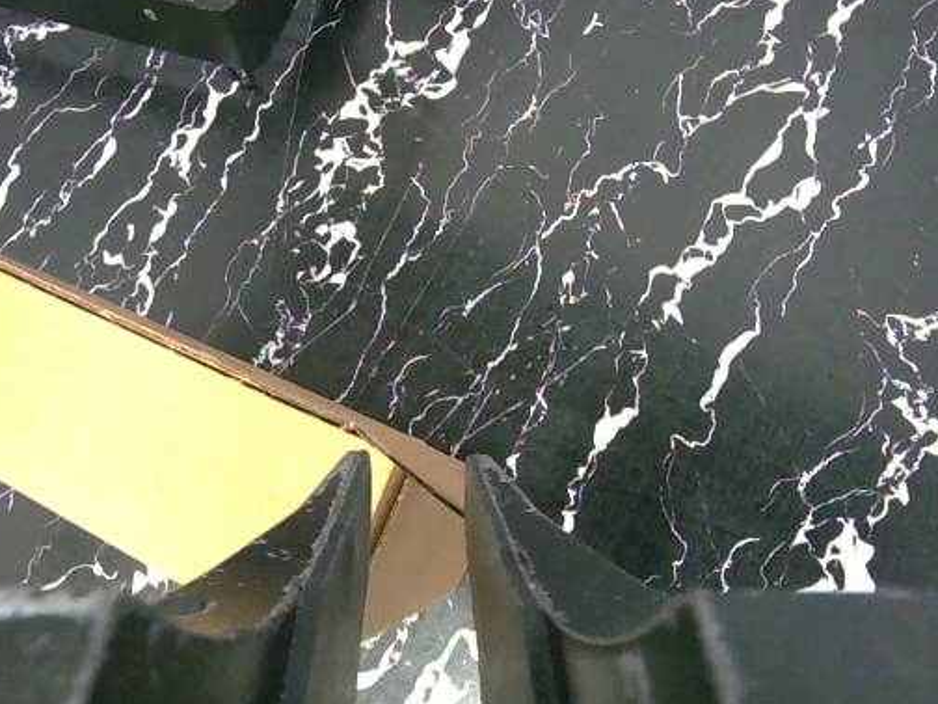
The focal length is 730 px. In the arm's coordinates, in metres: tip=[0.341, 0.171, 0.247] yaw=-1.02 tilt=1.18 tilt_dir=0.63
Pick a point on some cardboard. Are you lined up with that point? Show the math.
Cardboard: pixel (153, 440)
Where the gripper would land if lowered vertically: (513, 548)
Offset right in the image ≈ -0.088 m
Offset up in the image ≈ 0.020 m
Image right, in the arm's axes = (cos(yaw), sin(yaw)) = (cos(-1.02), sin(-1.02)) = (0.523, -0.852)
Image up, in the arm's axes = (-sin(yaw), cos(yaw)) = (0.852, 0.523)
Move = offset right * image right + offset up * image up = -0.088 * (0.523, -0.852) + 0.020 * (0.852, 0.523) = (-0.029, 0.085) m
Target = tip + move = (0.341, 0.171) + (-0.029, 0.085) = (0.312, 0.256) m
Distance to move = sqrt((-0.029)^2 + 0.085^2) = 0.090 m
Lined up (within 0.02 m)? 0.090 >= 0.02, so no
